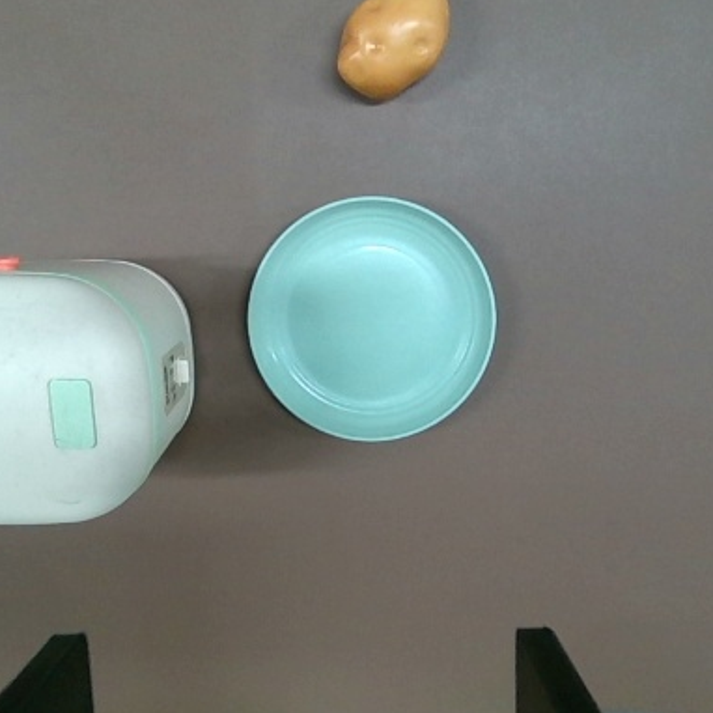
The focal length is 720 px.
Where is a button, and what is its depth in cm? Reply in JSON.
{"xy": [71, 396], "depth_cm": 43.4}
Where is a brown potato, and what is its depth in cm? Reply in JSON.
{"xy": [394, 36], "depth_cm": 50.3}
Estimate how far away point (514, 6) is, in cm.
54.5
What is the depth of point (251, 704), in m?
0.70
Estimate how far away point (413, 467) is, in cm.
63.5
